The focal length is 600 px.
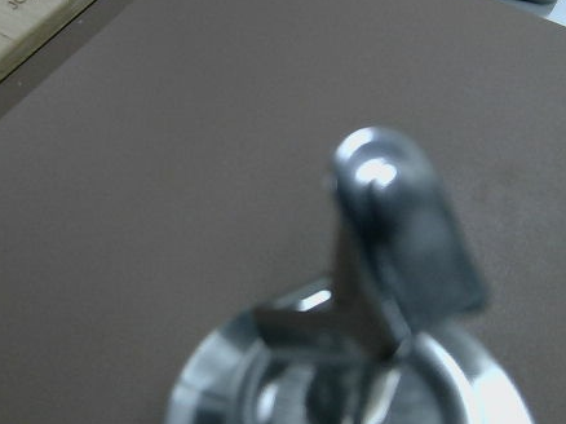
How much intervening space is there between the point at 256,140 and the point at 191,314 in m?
0.110

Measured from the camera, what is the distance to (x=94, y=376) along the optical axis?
0.257 metres

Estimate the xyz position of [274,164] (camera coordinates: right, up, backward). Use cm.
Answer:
(-0.5, 2.6, -32.8)

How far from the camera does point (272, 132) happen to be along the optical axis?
0.341m

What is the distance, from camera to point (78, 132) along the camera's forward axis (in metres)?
0.328

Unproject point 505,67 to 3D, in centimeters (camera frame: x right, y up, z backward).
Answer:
(14.3, 9.3, -38.8)

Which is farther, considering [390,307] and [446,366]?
[446,366]

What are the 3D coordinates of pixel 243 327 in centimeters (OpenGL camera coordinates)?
(-1.7, -4.9, -25.4)

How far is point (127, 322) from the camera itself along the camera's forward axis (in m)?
0.272

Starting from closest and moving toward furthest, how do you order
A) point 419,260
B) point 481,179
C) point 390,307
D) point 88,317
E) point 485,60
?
point 390,307, point 419,260, point 88,317, point 481,179, point 485,60

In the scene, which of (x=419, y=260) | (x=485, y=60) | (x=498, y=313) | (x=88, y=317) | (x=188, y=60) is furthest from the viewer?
(x=485, y=60)

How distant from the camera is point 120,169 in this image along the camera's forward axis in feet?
1.041

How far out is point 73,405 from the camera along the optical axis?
25.0cm

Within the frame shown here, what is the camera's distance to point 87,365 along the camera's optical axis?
26.0 centimetres

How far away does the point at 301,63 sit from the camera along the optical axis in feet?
1.224

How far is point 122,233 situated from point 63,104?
96 millimetres

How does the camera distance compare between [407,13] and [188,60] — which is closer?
[188,60]

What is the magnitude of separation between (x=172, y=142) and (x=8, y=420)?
0.160 m

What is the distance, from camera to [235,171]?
1.062 ft

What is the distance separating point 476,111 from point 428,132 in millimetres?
37

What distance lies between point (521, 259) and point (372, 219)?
0.419ft

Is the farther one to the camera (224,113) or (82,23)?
(82,23)

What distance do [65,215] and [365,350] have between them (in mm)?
171
